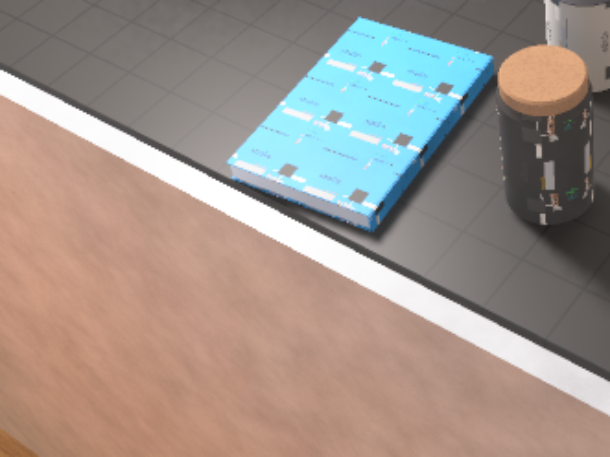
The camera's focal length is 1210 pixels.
distance from camera to the jar at x=546, y=133?
(A) 1.472 m
(B) 0.898 m
B
closer to camera: pixel x=150, y=339 or pixel x=555, y=105?
(A) pixel x=150, y=339
(B) pixel x=555, y=105
B
Looking at this photo, what's the depth of pixel x=351, y=113?
(A) 0.515 m
(B) 2.283 m
(C) 1.084 m
(D) 0.245 m
C
